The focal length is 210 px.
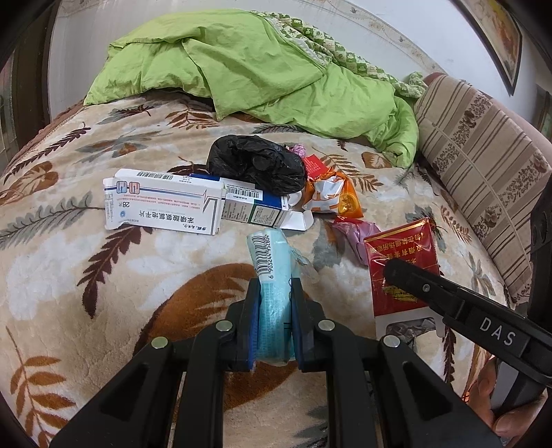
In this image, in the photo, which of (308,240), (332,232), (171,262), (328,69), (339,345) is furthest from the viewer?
(328,69)

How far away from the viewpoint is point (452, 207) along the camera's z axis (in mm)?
516

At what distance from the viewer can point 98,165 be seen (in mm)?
218

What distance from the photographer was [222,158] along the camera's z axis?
8.09 inches

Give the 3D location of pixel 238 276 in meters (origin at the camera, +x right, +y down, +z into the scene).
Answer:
(-0.032, 0.041, 0.180)

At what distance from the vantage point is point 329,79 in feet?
1.66

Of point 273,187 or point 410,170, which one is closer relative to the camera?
point 273,187

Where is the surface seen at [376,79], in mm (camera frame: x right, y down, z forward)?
(381, -565, 578)

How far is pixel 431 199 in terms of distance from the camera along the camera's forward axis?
468 millimetres

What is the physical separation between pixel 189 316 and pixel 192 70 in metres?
0.48

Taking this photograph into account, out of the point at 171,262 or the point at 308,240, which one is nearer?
the point at 171,262

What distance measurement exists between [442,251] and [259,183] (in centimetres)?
35.2

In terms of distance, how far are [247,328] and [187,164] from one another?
0.853 ft

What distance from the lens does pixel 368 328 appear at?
0.559 ft

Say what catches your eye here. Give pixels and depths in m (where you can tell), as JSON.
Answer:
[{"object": "leaf-patterned blanket", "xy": [86, 276]}, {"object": "striped pillow", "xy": [483, 162]}, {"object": "crumpled green quilt", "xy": [259, 69], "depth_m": 0.399}, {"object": "light blue tissue pack", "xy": [273, 272], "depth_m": 0.106}, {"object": "black plastic bag", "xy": [259, 164], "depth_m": 0.198}, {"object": "blue-white box", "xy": [252, 209], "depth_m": 0.214}]

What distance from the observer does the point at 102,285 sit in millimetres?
127

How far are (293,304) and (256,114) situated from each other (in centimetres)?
49.8

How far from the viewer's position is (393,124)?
23.79 inches
